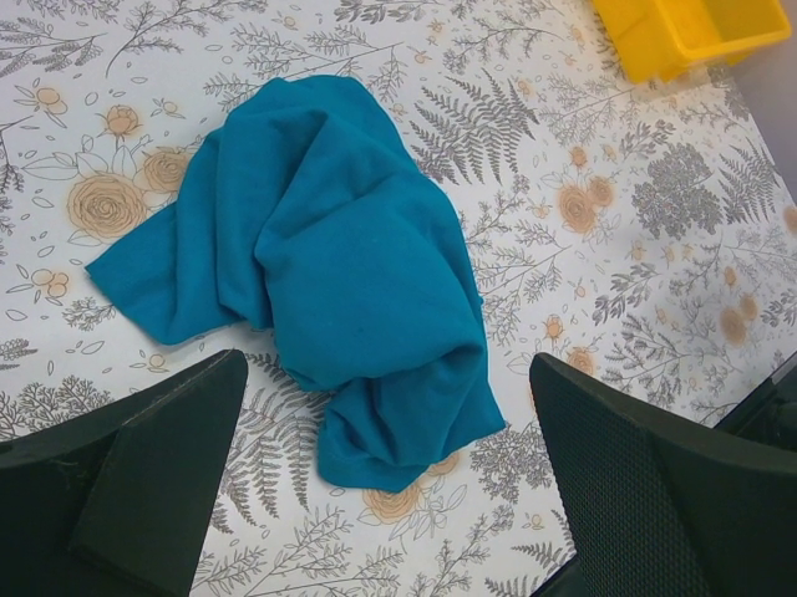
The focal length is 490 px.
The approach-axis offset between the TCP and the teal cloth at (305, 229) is 11.6 cm.
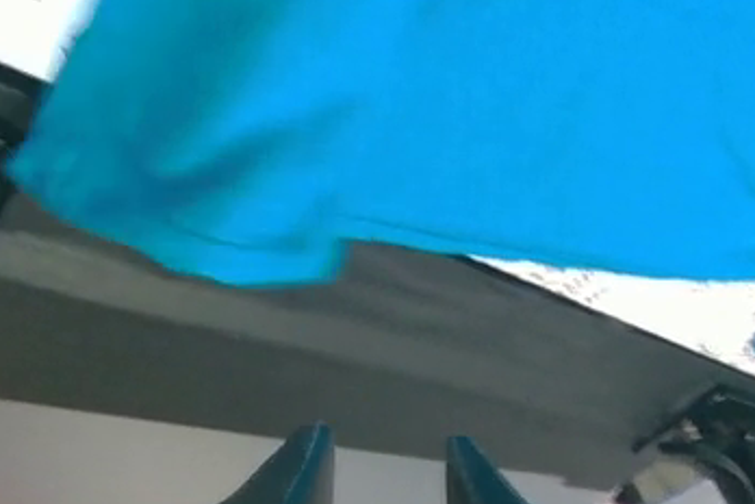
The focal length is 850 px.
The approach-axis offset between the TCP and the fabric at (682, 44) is 15.8 cm.
